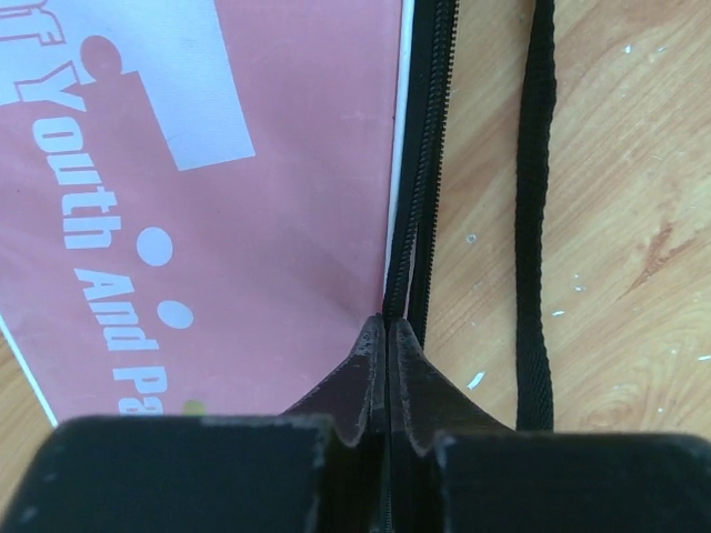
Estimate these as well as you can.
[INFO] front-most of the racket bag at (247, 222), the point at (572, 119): point at (572, 119)
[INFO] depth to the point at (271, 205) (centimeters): 15.6
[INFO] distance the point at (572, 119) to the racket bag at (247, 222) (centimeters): 10.5
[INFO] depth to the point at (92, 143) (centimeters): 15.7
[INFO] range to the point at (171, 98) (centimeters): 14.8
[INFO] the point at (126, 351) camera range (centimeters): 18.3
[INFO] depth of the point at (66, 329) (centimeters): 18.3
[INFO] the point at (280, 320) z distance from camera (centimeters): 17.1
